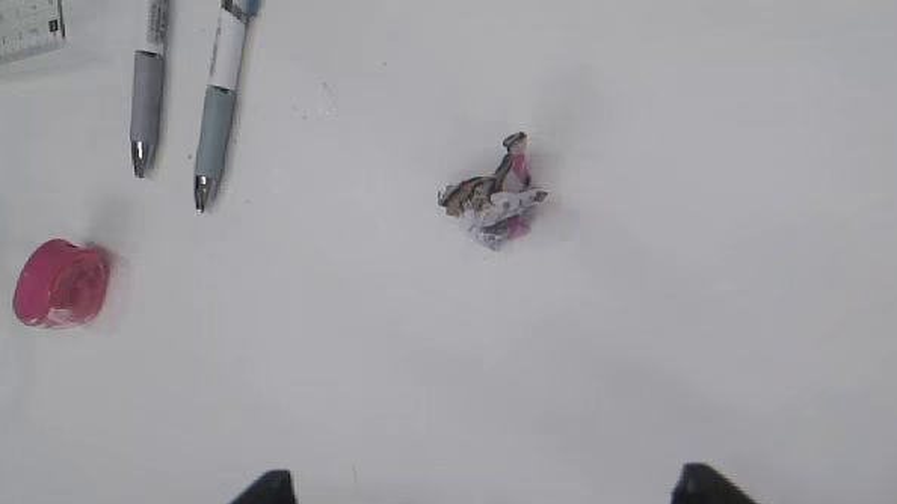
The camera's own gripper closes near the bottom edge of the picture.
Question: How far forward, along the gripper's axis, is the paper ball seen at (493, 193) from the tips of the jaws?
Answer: About 168 millimeters, forward only.

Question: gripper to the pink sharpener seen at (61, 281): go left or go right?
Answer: For the pink sharpener seen at (61, 281), it's left.

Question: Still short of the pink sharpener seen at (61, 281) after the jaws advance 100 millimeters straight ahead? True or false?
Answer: true

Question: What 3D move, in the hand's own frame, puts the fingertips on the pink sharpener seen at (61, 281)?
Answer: Shift 182 millimeters to the left, 44 millimeters down and 218 millimeters forward.

